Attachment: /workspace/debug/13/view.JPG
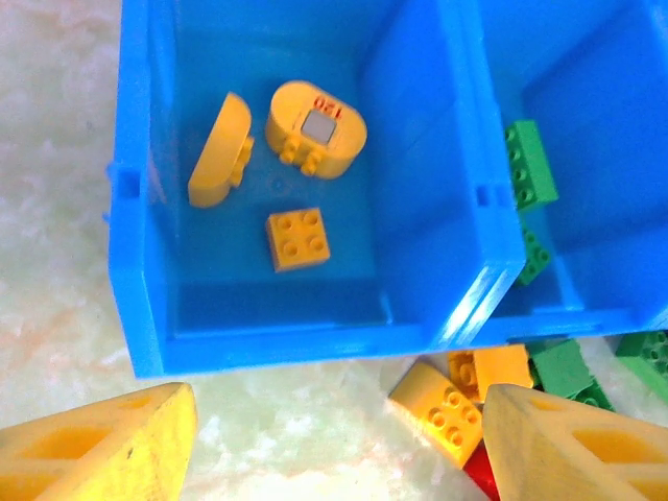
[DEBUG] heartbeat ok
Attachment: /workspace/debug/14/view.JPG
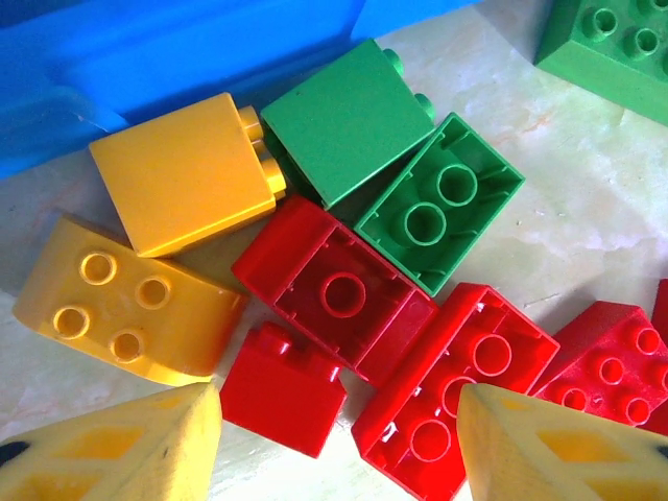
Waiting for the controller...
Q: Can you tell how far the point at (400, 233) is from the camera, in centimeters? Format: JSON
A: {"value_cm": 12.4}
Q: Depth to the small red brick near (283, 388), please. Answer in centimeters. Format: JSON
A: {"value_cm": 10.9}
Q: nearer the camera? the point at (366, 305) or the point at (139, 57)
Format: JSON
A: {"value": "point at (139, 57)"}
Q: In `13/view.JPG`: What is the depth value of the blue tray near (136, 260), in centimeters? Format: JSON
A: {"value_cm": 13.3}
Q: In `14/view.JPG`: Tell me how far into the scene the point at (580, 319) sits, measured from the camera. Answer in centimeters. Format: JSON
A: {"value_cm": 15.0}
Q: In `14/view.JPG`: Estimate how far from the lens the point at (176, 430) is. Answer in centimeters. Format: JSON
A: {"value_cm": 7.1}
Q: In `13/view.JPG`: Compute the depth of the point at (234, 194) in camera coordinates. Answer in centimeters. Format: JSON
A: {"value_cm": 26.1}
